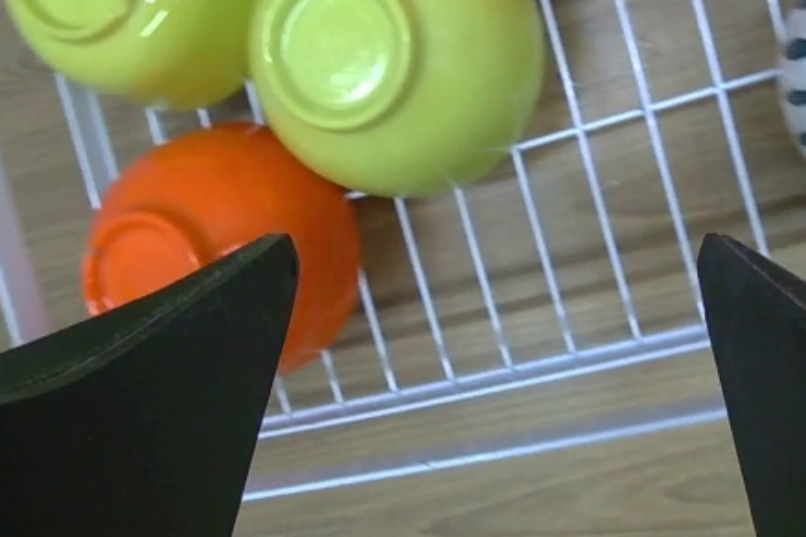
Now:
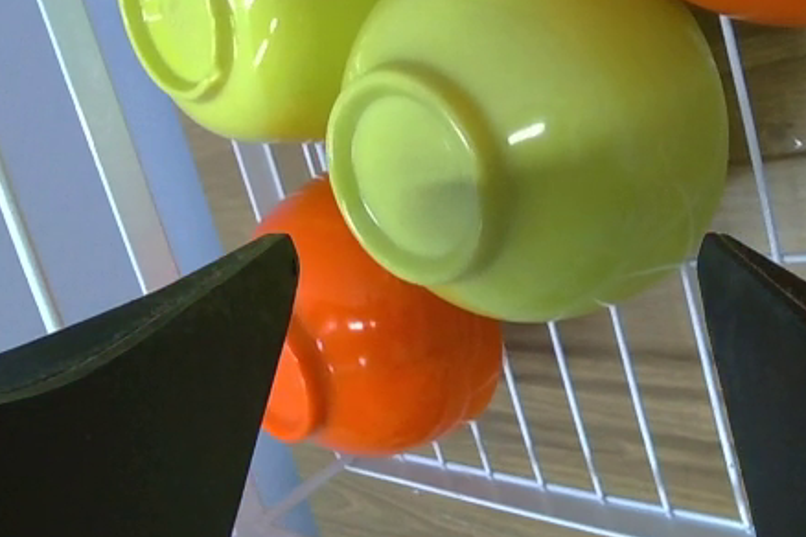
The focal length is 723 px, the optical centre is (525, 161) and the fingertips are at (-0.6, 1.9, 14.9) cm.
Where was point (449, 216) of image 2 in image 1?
[372, 70]
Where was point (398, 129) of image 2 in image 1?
[332, 12]
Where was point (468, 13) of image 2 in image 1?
out of view
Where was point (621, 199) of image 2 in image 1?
[485, 81]
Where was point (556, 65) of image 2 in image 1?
out of view
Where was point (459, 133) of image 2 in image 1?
[392, 7]
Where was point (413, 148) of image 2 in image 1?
[343, 25]
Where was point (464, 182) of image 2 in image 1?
[388, 47]
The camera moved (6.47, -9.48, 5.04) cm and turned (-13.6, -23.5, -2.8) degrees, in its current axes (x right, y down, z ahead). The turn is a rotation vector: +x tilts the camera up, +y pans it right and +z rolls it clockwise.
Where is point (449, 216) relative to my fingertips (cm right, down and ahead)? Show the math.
Same point in image 1: (372, 70)
Lens distortion: small
With the camera's turn undone = (372, 70) rotated by (13.6, 23.5, 2.8) degrees = (683, -116)
Shift in y = -116 - 216 = -332 px
Pixels from centre = -116 - 161 = -277 px
Depth = (focal length * move down - pixels from centre * move ahead) / shift = (723 * (-9.48) - (-277) * 5.04) / (-332) = (-6854.04 - (-1396.08)) / (-332) = -5457.96 / (-332) = 16.4 cm
Right of the camera = (x - centre x) * depth / focal length = (449 - 525) * 16.4 / 723 = -1.7 cm
Down from the camera = (y - centre y) * depth / focal length = (216 - 161) * 16.4 / 723 = 1.2 cm
Offset = (right, down, depth) - fingertips = (-1.7, 1.2, 16.4) - (-0.6, 1.9, 14.9) = (-1.1, -0.7, 1.5) cm
Between the fingers? maybe
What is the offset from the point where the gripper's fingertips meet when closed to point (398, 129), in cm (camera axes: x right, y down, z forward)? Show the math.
Same point in image 1: (332, 12)
Lens distortion: small
With the camera's turn undone = (332, 12) rotated by (13.6, 23.5, 2.8) degrees = (644, -179)
Shift in y = -179 - 129 = -308 px
Pixels from centre = -179 - 161 = -340 px
Depth = (focal length * move down - pixels from centre * move ahead) / shift = (723 * (-9.48) - (-340) * 5.04) / (-308) = (-6854.04 - (-1713.6)) / (-308) = -5140.44 / (-308) = 16.7 cm
Right of the camera = (x - centre x) * depth / focal length = (398 - 525) * 16.7 / 723 = -2.9 cm
Down from the camera = (y - centre y) * depth / focal length = (129 - 161) * 16.7 / 723 = -0.7 cm
Offset = (right, down, depth) - fingertips = (-2.9, -0.7, 16.7) - (-0.6, 1.9, 14.9) = (-2.3, -2.6, 1.8) cm
Between the fingers? no
